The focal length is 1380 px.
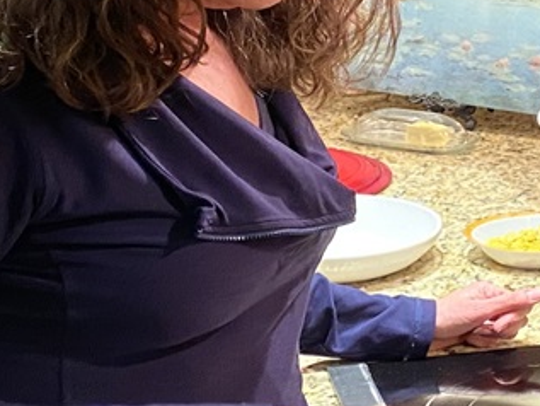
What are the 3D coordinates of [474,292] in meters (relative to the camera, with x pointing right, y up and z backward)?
(0.21, -0.09, -1.42)

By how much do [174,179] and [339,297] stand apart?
19.3 inches

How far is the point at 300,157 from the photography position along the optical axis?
104cm

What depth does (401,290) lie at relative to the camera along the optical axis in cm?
163

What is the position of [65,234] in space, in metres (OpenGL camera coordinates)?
(-0.13, -0.02, -0.92)

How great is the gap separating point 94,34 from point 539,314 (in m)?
0.80

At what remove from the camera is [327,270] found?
1619 millimetres

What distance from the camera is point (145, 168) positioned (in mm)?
931

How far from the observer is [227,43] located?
1.14 metres

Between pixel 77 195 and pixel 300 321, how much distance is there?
0.30 meters

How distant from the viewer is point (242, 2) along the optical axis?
0.96 m

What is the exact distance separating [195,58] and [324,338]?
518 millimetres

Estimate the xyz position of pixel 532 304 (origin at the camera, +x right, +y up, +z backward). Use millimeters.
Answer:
(271, -105, -1415)

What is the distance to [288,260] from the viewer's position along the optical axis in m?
1.03

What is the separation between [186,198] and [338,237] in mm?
779

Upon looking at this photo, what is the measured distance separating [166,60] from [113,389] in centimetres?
24

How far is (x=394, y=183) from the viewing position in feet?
6.70

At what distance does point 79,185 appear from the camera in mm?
905
